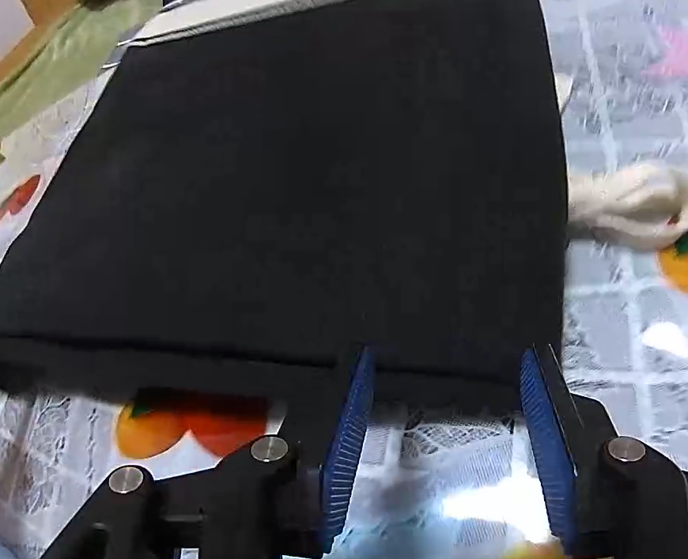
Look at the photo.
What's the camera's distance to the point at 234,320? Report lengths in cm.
16.4 cm.

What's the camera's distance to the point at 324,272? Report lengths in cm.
16.2 cm.

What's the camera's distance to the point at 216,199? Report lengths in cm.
19.6 cm.

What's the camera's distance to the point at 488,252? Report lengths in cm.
14.8 cm.

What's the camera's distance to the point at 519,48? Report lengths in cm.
17.5 cm.

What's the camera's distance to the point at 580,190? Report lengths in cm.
18.3 cm.

